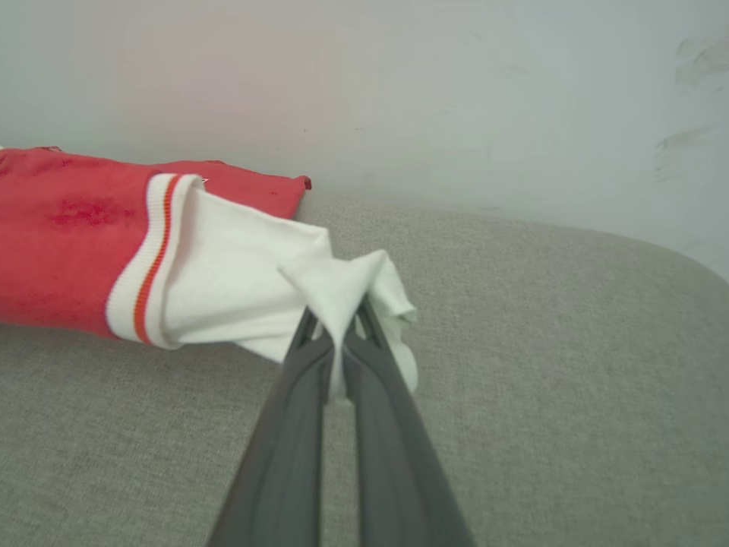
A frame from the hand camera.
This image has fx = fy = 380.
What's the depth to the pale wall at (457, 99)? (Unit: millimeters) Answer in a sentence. In this image, the depth of the pale wall at (457, 99) is roughly 425 mm.
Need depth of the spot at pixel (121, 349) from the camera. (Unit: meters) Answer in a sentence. The camera sees the spot at pixel (121, 349) at a depth of 0.194 m.
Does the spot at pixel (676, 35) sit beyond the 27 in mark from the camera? no
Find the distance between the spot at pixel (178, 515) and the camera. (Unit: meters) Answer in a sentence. The spot at pixel (178, 515) has a depth from the camera of 0.148 m.
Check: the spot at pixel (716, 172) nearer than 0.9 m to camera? yes
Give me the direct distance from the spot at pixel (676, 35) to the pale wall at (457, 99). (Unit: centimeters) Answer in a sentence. Between the spot at pixel (676, 35) and the pale wall at (457, 99), the distance is 20.9 cm.
